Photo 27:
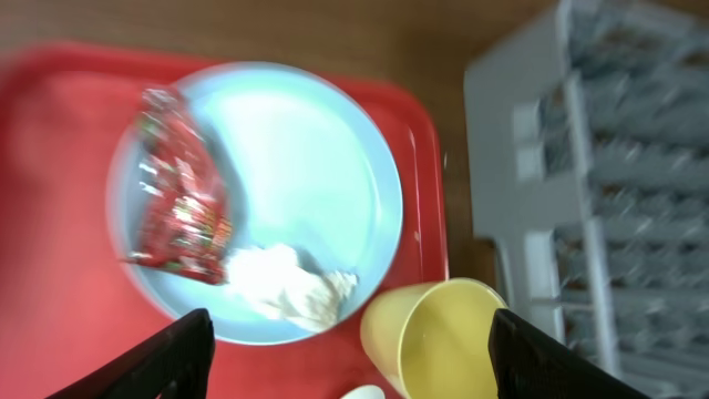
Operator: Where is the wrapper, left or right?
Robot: Left
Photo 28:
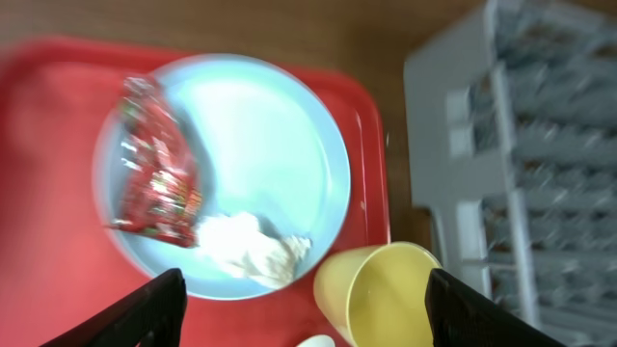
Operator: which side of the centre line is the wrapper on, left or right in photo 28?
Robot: Left
